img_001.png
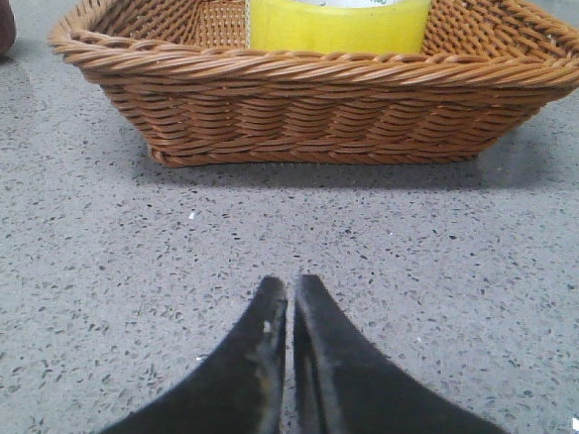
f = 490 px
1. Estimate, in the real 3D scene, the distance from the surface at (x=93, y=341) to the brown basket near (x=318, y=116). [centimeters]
12.8 cm
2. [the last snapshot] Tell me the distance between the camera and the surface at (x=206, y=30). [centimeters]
Around 38.9 cm.
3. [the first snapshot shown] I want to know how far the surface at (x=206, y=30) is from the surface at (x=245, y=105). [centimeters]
Best guess: 21.2 cm.
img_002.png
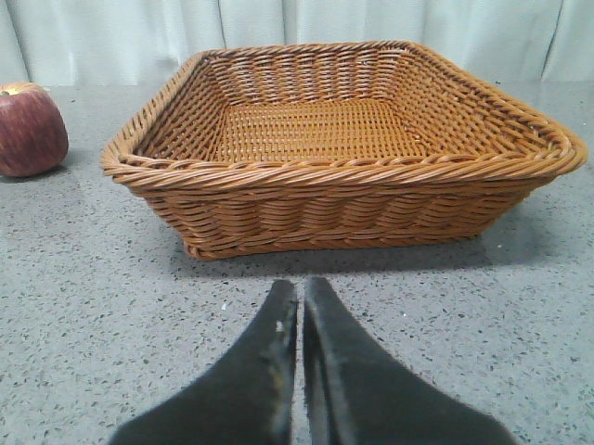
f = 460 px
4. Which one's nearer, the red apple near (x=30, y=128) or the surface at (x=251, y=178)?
The surface at (x=251, y=178), by the look of it.
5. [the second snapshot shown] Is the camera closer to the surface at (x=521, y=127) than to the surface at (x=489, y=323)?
no
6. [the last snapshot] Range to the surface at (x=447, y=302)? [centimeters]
I'd estimate 22.5 cm.
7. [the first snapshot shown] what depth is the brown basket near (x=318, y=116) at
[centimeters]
Estimated at 21.8 cm.
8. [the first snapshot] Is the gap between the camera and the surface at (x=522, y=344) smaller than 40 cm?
yes
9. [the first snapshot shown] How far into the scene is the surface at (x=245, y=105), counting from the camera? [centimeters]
It's 20.9 cm away.
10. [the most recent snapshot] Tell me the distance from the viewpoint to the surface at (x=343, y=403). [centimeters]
6.0 cm, roughly.
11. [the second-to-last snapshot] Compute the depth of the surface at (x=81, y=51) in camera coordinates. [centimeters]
Looks like 18.3 cm.
